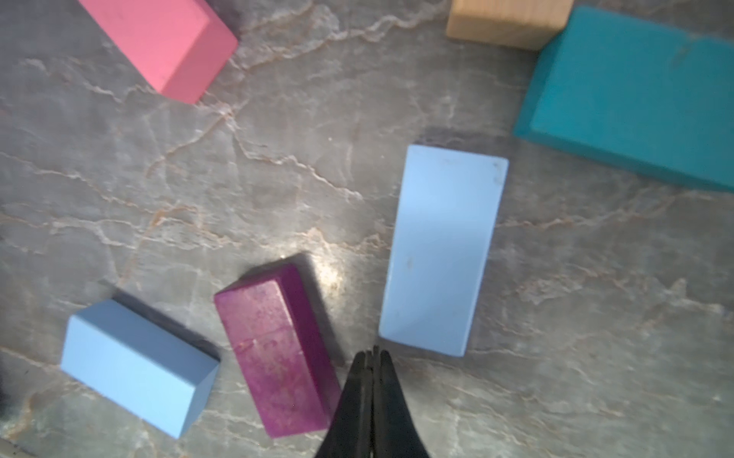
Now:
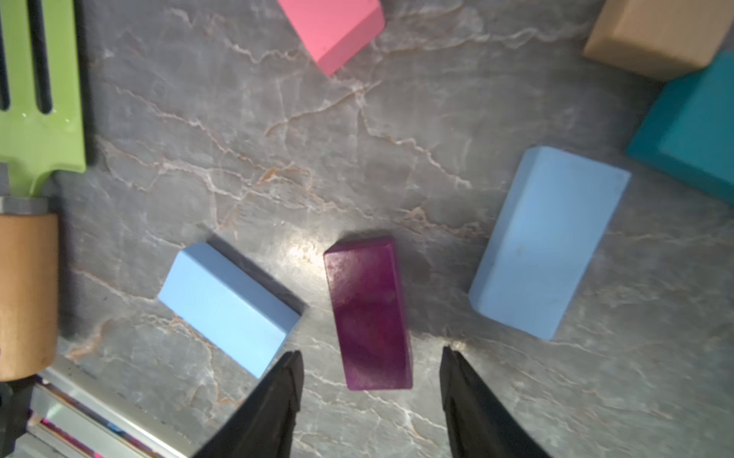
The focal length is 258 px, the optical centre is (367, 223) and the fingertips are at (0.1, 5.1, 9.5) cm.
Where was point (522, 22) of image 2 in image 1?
[378, 11]
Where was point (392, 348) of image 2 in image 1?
[302, 388]
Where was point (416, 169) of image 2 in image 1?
[302, 187]
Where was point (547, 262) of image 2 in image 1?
[441, 270]
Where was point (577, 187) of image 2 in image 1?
[454, 184]
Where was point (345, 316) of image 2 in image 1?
[248, 360]
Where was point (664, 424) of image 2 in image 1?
[616, 423]
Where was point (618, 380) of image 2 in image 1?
[558, 382]
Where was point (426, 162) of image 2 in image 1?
[311, 179]
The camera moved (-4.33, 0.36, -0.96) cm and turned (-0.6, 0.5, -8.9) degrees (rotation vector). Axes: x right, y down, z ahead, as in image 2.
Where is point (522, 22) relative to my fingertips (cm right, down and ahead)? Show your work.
Match in image 1: (378, 11)
Lens distortion: small
Without the rotation = (378, 11) rotated by (0.6, -0.5, 8.9) degrees = (409, 11)
Shift in x = 409 − 522 = -113 px
Pixels from centre = 409 − 367 = 42 px
Depth = (focal length × move right − pixels from centre × move ahead) / shift = (258 × (-4.33) − 42 × (-0.96)) / (-113) = (-1117.14 − (-40.32)) / (-113) = -1076.82 / (-113) = 9.5 cm
Right of the camera ≈ 5.7 cm
Down from the camera ≈ -7.0 cm
Offset = (right, down, depth) − fingertips = (5.7, -7.0, 9.5) − (0.1, 5.1, 9.5) = (5.6, -12.1, 0.0) cm
Would the fingertips close on that exact spot? no
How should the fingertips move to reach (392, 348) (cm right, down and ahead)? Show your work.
Match in image 1: (302, 388)
Lens distortion: small
Without the rotation = (302, 388) rotated by (0.6, -0.5, 8.9) degrees = (276, 373)
Shift in x = 276 − 392 = -116 px
Pixels from centre = 276 − 367 = -91 px
Depth = (focal length × move right − pixels from centre × move ahead) / shift = (258 × (-4.33) − (-91) × (-0.96)) / (-116) = (-1117.14 − 87.36) / (-116) = -1204.5 / (-116) = 10.4 cm
Right of the camera ≈ 1.0 cm
Down from the camera ≈ 4.7 cm
Offset = (right, down, depth) − fingertips = (1.0, 4.7, 10.4) − (0.1, 5.1, 9.5) = (0.9, -0.4, 0.9) cm
Would the fingertips close on that exact spot? maybe
